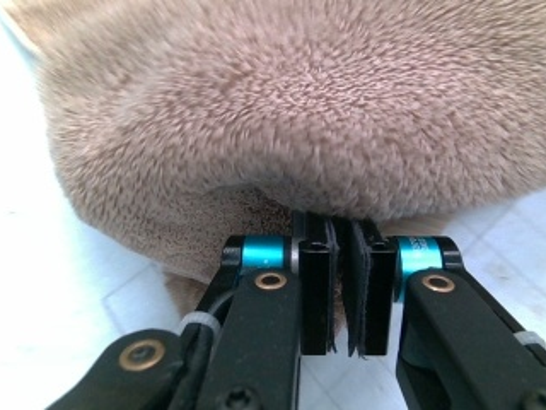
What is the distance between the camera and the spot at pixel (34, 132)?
16.1cm

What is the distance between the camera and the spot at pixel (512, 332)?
6.0cm

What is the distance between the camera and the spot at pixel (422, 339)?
6.5cm

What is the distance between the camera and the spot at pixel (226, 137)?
8.1cm

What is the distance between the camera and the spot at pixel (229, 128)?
8.1cm

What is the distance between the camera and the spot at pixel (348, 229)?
9.1cm

